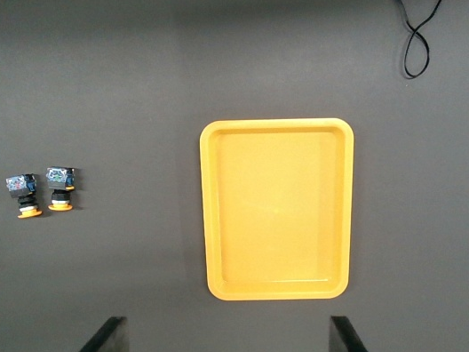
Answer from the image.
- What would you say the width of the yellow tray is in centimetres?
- about 26.4 centimeters
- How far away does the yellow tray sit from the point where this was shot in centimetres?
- about 63.2 centimeters
